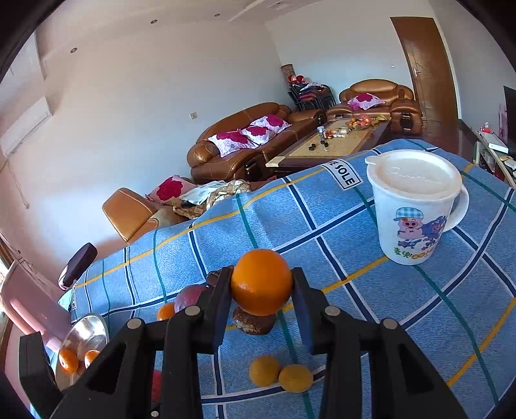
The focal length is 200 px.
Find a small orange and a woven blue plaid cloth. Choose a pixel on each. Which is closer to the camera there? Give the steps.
Small orange: at (262, 281), depth ≈ 9.7 cm
Woven blue plaid cloth: at (339, 252), depth ≈ 22.4 cm
Compare the depths: 9.7 < 22.4
Answer: small orange
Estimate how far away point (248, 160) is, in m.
1.999
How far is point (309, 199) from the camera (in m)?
0.254
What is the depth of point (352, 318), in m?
0.070
